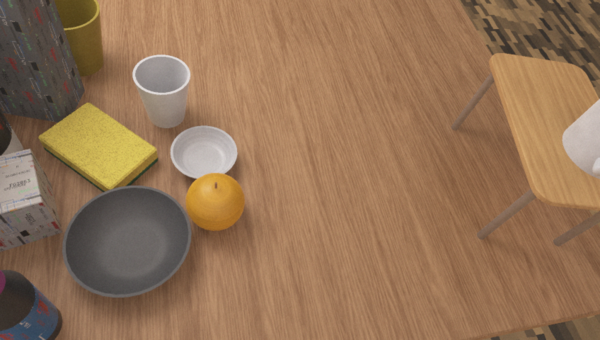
### What is the direct line distance between the sponge at (99,148) and the cup at (163,81), in cm? Digits only.
12.1

### Determine whether the bowl at (203,151) or pixel (157,328) is closer to the camera.
pixel (157,328)

### How far does the camera sit from the cup at (163,81), in cm? Digits only.
56.2

### Which is farther out, the sponge at (99,148) or pixel (72,22)?
pixel (72,22)

### I need to know which is nearer the camera, pixel (151,197) or pixel (234,58).
pixel (151,197)

### If I drew a straight line from pixel (151,197) to the bowl at (203,151), how long would it be, in cm? Digits only.
9.6

